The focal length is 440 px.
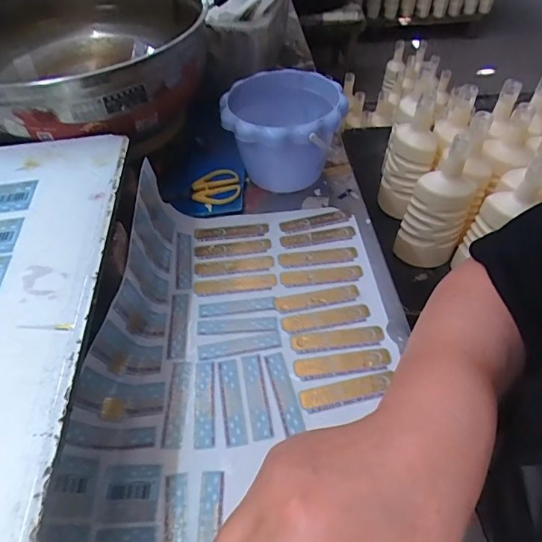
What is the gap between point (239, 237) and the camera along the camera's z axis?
552 millimetres

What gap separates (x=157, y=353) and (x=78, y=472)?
0.13 metres

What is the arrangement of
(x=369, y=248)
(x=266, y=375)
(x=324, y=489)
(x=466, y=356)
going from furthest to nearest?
(x=369, y=248) > (x=266, y=375) > (x=466, y=356) > (x=324, y=489)

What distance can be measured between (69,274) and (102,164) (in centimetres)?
13.9

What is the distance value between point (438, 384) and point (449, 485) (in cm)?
6.0

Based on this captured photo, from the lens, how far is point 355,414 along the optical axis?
1.310ft

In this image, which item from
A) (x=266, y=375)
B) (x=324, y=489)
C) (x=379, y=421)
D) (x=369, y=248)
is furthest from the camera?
(x=369, y=248)

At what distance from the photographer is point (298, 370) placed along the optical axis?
16.80 inches

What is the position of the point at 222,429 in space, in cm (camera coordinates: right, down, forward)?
(-4.3, 14.1, 39.1)

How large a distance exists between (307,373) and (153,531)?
183 mm

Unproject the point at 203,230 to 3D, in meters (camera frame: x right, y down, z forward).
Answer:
(-0.087, -0.052, 0.565)

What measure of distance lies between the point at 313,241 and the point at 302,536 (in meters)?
0.40

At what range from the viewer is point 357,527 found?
17.2 cm

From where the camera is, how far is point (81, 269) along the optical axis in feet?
1.15

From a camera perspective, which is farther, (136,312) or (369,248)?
(369,248)

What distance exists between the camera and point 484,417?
21.4 centimetres

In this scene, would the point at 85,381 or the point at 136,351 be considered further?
the point at 136,351

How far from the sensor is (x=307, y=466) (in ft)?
0.62

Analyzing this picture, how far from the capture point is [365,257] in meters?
0.52

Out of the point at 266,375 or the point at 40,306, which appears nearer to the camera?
the point at 40,306

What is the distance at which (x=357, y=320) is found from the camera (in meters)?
0.46

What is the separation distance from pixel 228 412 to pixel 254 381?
38mm

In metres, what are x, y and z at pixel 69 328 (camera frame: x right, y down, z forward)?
(-0.144, 0.042, 0.317)
